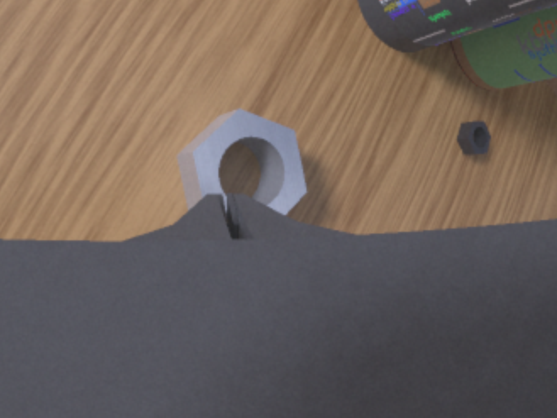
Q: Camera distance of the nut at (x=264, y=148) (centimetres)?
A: 18.0 cm
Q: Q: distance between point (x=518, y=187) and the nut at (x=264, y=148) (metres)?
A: 0.167 m
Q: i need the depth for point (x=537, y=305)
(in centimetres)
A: 5.2 cm
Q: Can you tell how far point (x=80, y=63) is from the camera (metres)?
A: 0.161 m
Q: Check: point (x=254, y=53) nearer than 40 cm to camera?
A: yes
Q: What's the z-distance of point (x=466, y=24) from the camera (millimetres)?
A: 181 mm
